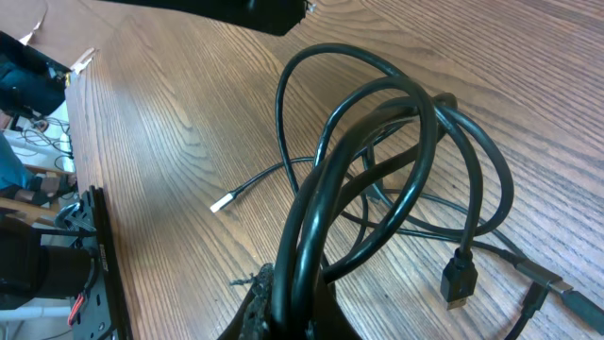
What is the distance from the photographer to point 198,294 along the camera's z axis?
35.7 cm

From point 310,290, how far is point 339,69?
33.5cm

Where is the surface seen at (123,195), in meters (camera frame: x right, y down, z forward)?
(-0.286, 0.043, 0.494)

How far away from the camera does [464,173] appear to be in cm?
26.6

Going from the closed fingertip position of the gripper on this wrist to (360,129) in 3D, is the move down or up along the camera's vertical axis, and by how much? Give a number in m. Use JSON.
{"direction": "up", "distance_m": 0.046}

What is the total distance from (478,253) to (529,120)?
4.76 inches

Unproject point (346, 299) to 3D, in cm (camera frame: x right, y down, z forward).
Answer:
(4.3, 11.9, 27.8)

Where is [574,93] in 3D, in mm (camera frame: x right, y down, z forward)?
(224, -62, 248)

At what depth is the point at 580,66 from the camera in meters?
0.252

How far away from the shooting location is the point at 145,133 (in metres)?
0.522

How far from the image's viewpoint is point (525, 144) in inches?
9.94

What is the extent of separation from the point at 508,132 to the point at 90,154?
2.213 ft

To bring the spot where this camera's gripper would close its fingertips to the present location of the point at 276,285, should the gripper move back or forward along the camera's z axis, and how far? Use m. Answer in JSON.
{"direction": "back", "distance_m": 0.022}

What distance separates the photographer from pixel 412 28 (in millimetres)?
339

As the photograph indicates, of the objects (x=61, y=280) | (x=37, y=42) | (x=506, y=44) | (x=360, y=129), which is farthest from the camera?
(x=37, y=42)

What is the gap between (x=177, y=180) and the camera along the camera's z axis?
0.441 metres

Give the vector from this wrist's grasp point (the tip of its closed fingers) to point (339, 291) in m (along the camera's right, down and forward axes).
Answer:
(0.037, 0.079, 0.188)

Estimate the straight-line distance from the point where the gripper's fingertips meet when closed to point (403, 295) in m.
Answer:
0.199

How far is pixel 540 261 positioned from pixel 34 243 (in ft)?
1.611

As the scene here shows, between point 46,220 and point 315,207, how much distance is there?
2.120 meters

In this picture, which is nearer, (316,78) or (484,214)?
(484,214)

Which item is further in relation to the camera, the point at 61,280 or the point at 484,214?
the point at 61,280

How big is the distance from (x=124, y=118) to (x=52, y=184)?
1639 mm

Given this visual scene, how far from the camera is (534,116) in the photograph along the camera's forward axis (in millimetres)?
256

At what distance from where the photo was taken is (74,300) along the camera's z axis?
40.5cm

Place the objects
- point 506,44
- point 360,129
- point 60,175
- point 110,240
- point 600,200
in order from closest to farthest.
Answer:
point 360,129 → point 600,200 → point 506,44 → point 110,240 → point 60,175

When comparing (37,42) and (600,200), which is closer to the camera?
(600,200)
